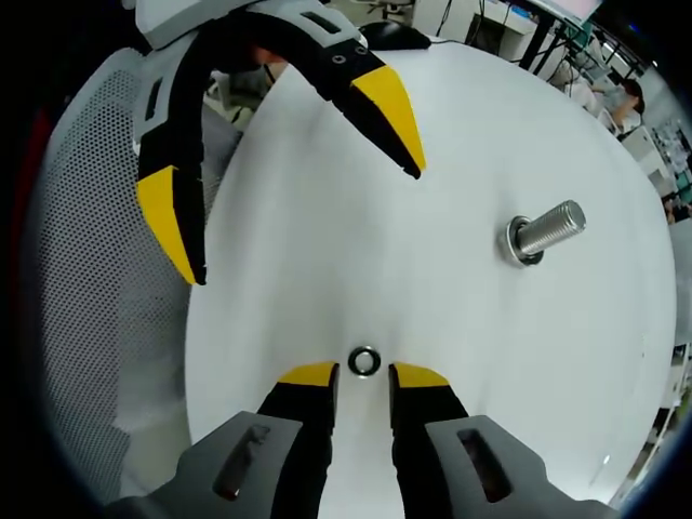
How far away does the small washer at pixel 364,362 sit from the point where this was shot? about 125 mm
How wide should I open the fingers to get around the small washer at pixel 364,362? about 20 mm
